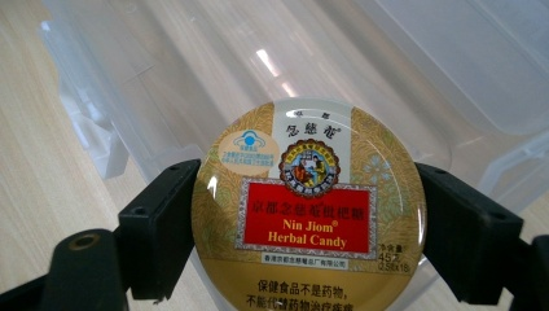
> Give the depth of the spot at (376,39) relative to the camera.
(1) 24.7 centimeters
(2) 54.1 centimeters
1
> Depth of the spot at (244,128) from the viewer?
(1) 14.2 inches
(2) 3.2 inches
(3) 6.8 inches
2
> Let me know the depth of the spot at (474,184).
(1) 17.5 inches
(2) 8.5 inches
2
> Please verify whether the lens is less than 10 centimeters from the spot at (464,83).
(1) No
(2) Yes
1
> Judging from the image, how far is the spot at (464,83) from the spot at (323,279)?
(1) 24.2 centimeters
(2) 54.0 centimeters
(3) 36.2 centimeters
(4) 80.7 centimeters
1
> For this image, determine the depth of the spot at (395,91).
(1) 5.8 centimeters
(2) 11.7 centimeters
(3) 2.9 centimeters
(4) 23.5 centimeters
4
